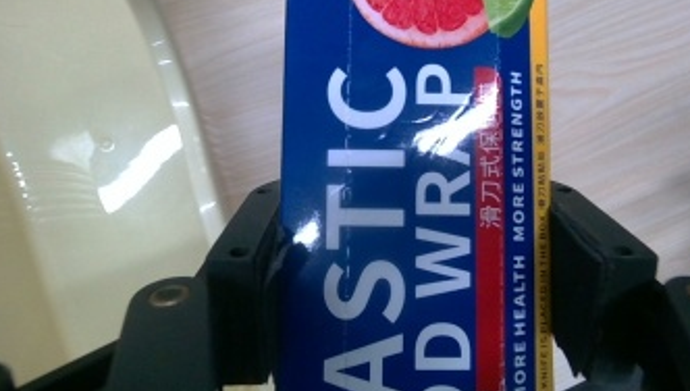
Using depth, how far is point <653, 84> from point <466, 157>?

42.6 cm.

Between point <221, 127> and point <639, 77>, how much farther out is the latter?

5.3 cm.

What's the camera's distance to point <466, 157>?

8.5 cm.

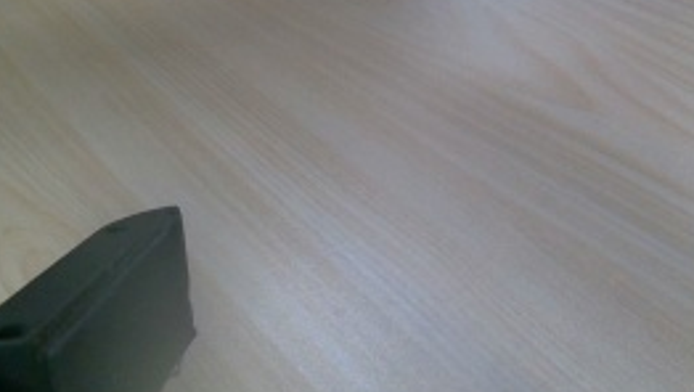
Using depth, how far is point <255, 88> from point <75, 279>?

15.5 cm.

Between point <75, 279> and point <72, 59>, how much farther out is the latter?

17.0 cm.

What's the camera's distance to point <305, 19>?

23.9 cm.

